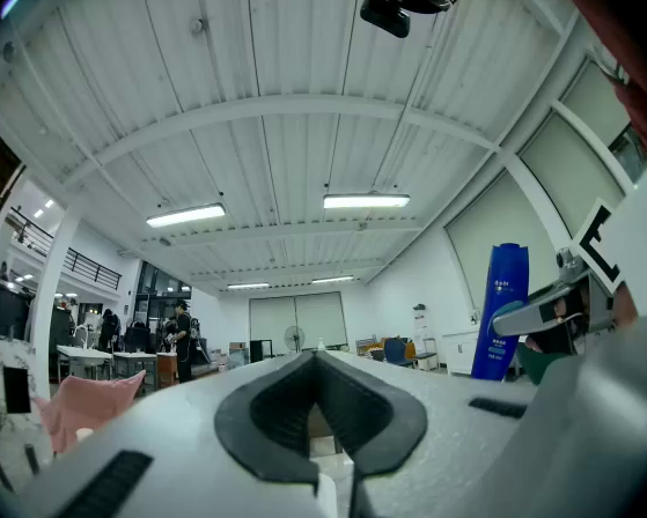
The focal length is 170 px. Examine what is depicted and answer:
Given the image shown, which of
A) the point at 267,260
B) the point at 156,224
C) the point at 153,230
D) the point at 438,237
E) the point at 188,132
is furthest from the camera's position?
the point at 267,260

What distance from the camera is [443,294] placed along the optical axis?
10.430 ft

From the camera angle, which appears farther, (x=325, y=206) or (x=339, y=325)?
(x=339, y=325)

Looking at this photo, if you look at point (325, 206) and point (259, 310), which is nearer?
point (325, 206)

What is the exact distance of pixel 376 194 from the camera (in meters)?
2.098

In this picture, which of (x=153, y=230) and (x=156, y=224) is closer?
(x=156, y=224)

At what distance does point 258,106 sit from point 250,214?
5.436 feet

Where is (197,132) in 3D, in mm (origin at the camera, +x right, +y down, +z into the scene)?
(-1204, -1262, 1256)

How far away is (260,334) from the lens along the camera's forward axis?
5.322 m

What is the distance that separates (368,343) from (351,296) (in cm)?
175.6

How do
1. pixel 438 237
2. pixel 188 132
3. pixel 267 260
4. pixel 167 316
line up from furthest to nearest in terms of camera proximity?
pixel 167 316 → pixel 267 260 → pixel 438 237 → pixel 188 132

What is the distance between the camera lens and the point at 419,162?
2019 millimetres

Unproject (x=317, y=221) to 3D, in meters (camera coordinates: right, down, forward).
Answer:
(-0.095, -0.644, 2.955)

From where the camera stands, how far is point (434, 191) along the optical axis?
8.374ft

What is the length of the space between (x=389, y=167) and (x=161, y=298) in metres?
8.354

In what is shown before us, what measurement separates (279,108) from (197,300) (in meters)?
6.491

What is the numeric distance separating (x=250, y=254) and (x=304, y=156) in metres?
2.545

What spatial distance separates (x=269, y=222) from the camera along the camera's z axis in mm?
2795

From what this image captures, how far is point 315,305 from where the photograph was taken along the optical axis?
5.982 meters

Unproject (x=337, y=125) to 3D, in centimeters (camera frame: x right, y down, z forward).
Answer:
(15.5, -133.4, 151.8)

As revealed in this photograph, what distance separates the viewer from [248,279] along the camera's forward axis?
449.0cm

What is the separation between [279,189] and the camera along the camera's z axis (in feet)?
7.144

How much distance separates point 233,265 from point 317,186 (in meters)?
3.006
